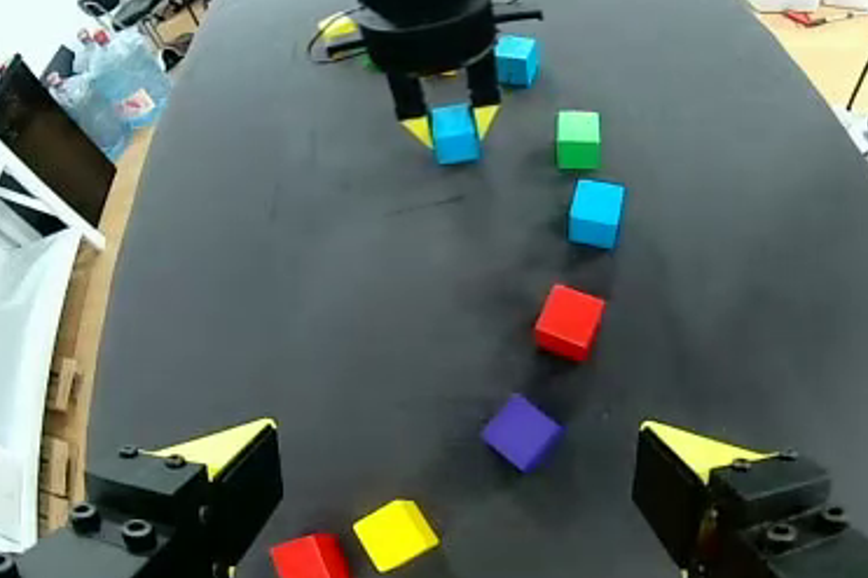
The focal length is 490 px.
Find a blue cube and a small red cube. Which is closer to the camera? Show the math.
Blue cube: pixel (597, 209), depth ≈ 29.6 cm
Small red cube: pixel (569, 314), depth ≈ 26.4 cm
Comparison: 26.4 < 29.6
Closer: small red cube
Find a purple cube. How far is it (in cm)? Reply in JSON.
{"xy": [518, 431], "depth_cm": 23.6}
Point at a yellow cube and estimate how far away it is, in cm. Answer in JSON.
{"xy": [394, 532], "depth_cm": 21.9}
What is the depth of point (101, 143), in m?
1.68
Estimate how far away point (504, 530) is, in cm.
23.6
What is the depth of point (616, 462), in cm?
24.4
